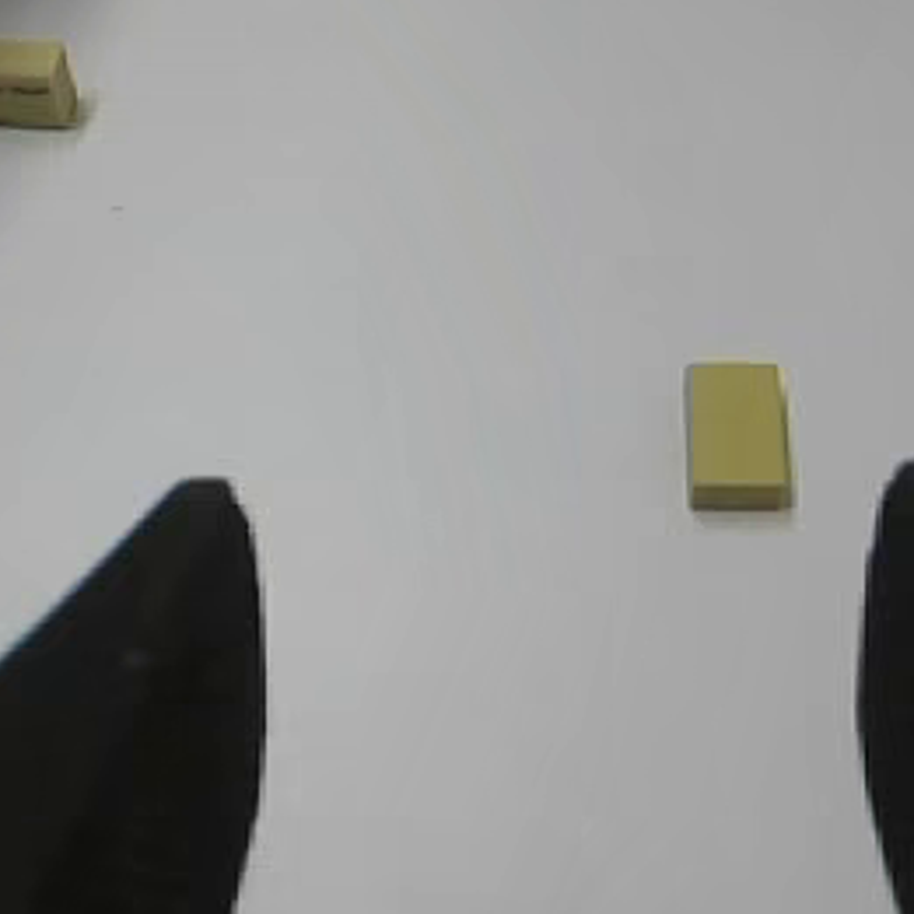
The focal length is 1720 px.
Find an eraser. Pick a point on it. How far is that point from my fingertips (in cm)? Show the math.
Where the fingertips would meet: pixel (572, 606), depth ≈ 12.1 cm
Eraser: pixel (740, 442), depth ≈ 37.5 cm
Forward = object depth − fingertip depth = 37.5 − 12.1 = 25.4 cm
Right of the fingertips ≈ 3.4 cm
Down from the fingertips ≈ 1.8 cm
Total distance = √(forward² + right² + down²) = √(25.4² + 3.4² + 1.8²) = 25.7 cm
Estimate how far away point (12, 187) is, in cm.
42.6
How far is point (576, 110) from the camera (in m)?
0.447
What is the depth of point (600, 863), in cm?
33.0
